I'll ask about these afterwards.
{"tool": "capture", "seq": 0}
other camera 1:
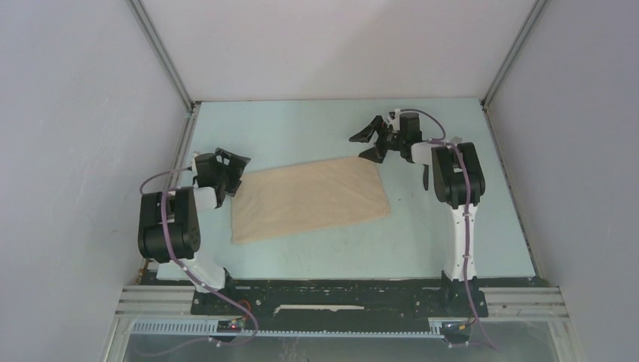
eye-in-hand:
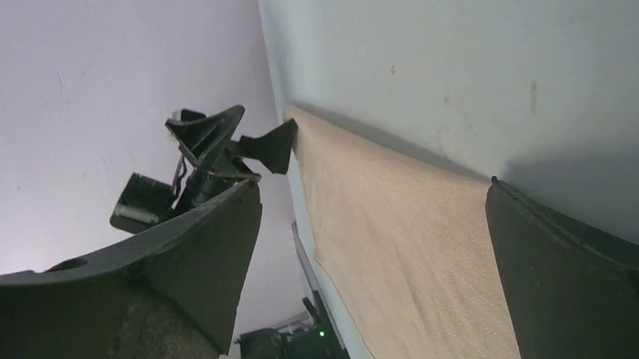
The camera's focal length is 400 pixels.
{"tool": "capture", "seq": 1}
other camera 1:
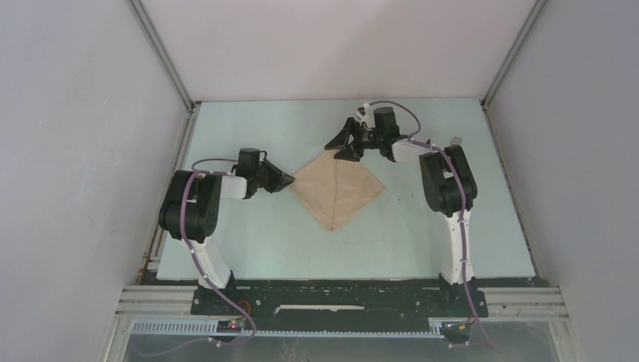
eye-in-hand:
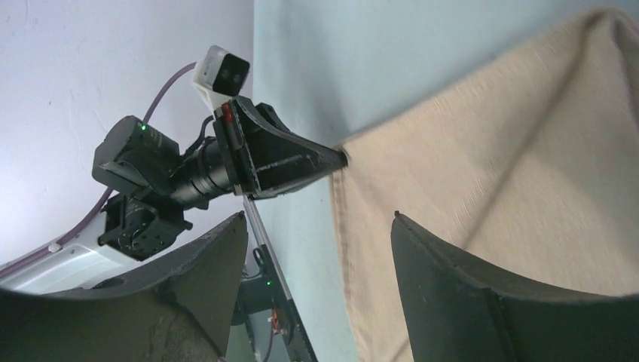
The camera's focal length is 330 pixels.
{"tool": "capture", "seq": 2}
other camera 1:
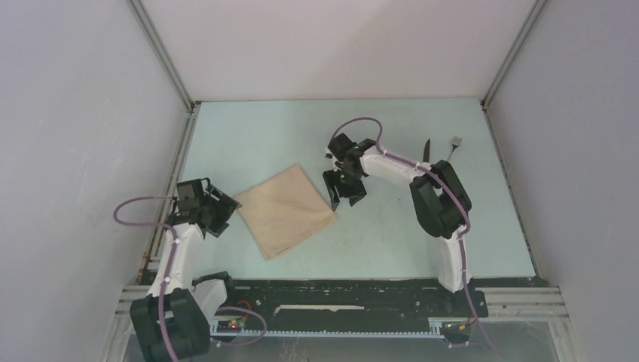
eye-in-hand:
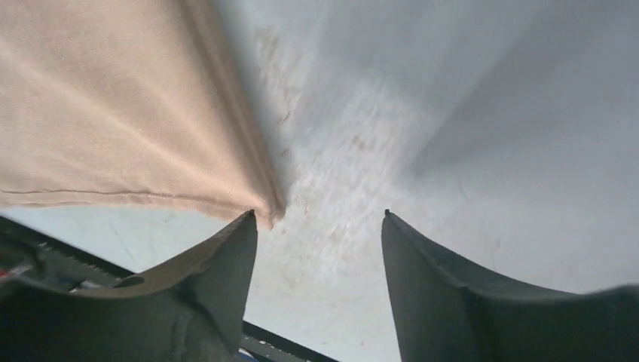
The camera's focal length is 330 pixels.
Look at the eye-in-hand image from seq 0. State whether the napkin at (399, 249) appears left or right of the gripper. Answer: right
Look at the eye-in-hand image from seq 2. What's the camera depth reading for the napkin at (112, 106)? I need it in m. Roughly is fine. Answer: It's 0.17m away.
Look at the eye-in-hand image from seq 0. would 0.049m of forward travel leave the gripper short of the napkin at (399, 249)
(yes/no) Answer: No.
